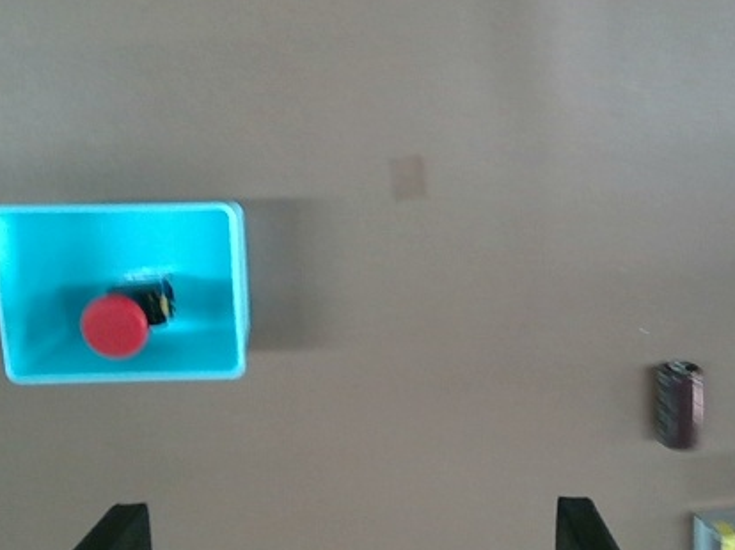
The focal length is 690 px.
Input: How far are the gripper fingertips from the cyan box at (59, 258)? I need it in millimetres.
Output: 389 mm
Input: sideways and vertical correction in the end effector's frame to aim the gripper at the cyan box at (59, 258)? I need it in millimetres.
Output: left: 227 mm, up: 35 mm
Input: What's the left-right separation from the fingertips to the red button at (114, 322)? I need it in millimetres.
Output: left: 161 mm
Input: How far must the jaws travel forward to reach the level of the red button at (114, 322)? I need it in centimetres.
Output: 24 cm
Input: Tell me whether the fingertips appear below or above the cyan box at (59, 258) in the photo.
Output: below
